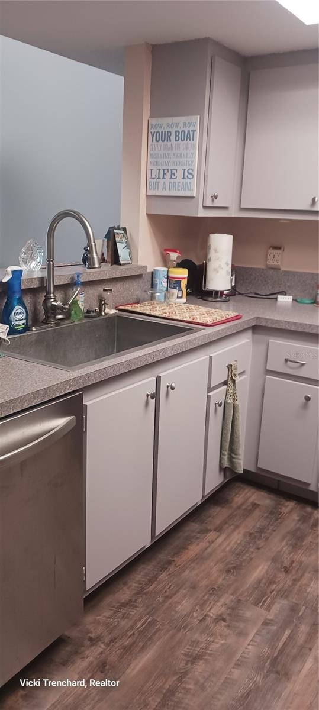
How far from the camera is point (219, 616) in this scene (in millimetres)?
1886

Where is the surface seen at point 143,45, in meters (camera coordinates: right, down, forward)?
(-0.07, -1.34, 2.46)

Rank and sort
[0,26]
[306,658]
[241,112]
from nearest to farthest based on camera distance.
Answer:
[306,658] < [0,26] < [241,112]

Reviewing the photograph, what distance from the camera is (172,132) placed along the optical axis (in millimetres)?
2504

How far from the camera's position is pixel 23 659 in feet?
5.06

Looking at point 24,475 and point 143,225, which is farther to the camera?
point 143,225

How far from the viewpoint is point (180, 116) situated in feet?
8.10

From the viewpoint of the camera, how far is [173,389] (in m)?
2.04

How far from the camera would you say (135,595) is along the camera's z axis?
77.5 inches

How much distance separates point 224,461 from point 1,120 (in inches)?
120

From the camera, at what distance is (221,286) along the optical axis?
2.79 meters

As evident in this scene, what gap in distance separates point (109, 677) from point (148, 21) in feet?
7.39

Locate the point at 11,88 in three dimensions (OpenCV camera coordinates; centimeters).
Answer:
(-106, -191, 405)

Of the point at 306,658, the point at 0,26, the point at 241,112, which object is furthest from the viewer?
the point at 241,112

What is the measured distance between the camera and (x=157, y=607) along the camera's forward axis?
1.92 metres

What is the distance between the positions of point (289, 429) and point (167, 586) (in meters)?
0.91

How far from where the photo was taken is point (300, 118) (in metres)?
2.52

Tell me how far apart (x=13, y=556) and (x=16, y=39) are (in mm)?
2106

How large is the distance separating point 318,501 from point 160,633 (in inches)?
43.1

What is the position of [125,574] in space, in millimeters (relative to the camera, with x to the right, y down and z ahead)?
(-126, 805, 2074)

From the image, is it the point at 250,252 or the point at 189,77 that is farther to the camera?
the point at 250,252

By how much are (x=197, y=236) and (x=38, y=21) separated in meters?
1.33

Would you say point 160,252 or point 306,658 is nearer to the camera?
point 306,658
